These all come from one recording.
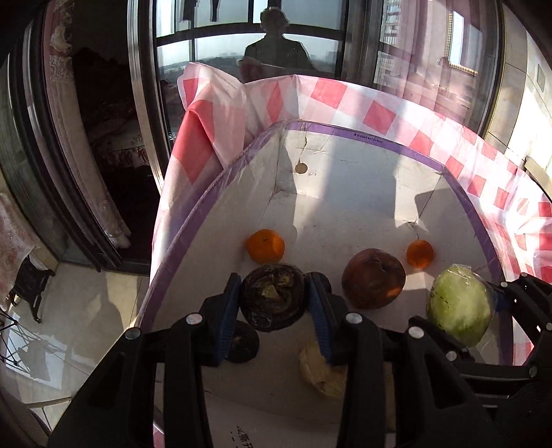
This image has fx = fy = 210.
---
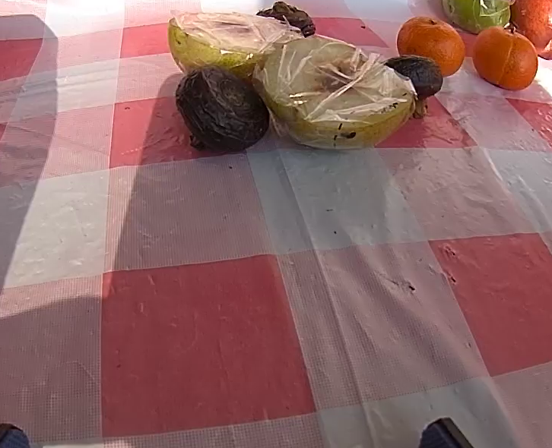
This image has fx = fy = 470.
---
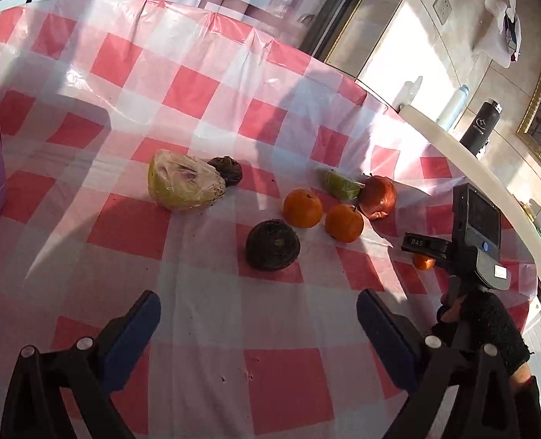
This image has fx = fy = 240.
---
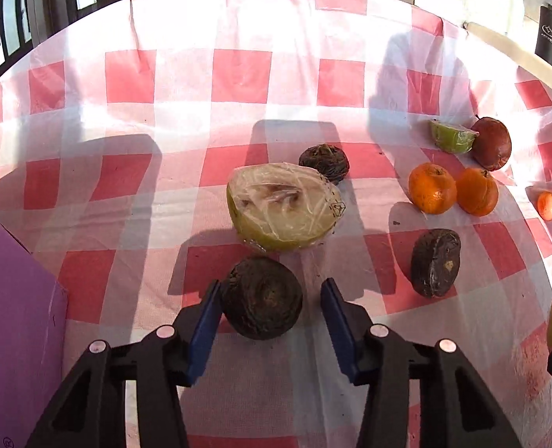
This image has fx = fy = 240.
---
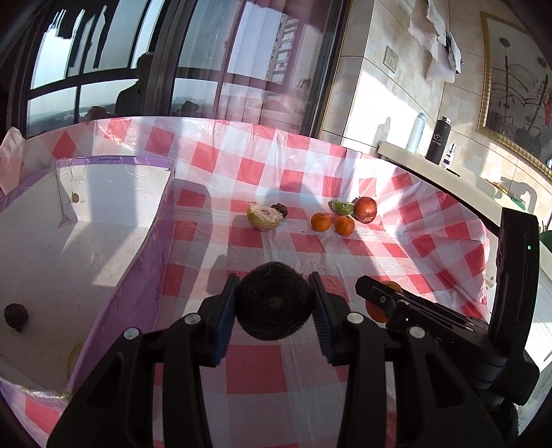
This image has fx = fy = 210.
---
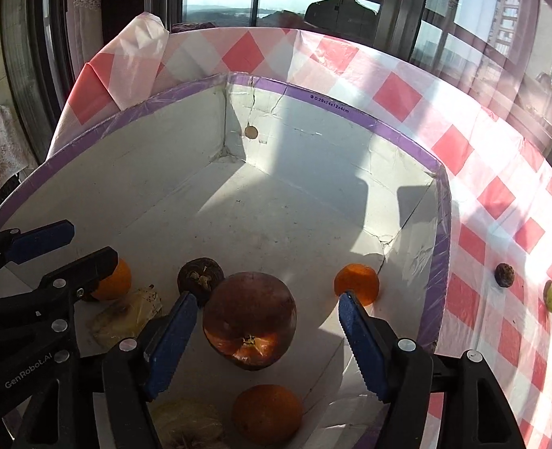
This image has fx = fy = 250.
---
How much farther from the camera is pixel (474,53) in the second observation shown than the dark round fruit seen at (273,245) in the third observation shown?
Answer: 0.099 m.
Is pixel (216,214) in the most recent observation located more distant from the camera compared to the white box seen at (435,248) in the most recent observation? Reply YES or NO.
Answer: YES.
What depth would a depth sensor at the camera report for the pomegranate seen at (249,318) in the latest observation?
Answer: 0.134 m.
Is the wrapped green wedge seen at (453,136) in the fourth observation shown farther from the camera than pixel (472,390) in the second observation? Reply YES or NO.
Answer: YES.
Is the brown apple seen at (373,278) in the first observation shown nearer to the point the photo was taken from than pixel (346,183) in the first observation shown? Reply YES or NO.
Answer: YES.
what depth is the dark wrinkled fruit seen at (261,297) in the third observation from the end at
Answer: 0.098 m.
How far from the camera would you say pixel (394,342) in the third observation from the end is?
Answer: 0.067 m.
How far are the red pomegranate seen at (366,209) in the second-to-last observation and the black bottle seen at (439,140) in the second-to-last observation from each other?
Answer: 0.490 m.
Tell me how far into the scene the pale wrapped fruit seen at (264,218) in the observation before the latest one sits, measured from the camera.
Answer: 0.368 m.
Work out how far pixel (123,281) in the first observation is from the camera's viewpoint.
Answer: 0.965 m.
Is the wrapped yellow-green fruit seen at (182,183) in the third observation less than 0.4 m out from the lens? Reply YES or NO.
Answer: YES.
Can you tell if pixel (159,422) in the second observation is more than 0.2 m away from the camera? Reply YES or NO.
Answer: NO.
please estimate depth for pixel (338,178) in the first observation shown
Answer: 0.299 m.
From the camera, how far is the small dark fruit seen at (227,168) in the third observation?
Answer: 0.234 m.
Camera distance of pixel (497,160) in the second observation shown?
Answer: 0.213 m.
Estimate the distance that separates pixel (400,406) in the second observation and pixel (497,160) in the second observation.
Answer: 0.145 m.
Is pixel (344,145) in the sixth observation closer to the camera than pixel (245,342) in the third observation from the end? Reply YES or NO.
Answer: NO.
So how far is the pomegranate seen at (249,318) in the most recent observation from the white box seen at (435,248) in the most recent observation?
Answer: 0.119 m.
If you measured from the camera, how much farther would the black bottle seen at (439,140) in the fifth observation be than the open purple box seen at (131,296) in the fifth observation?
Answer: 0.462 m.
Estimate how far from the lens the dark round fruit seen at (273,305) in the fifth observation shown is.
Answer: 0.098 m.
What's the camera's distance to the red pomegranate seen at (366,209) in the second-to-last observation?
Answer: 0.494 m.
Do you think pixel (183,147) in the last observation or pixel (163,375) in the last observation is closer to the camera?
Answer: Pixel (163,375) in the last observation.
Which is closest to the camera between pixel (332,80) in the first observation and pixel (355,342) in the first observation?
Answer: Pixel (355,342) in the first observation.
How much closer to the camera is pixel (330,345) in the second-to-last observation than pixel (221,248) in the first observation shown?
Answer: 0.114 m.
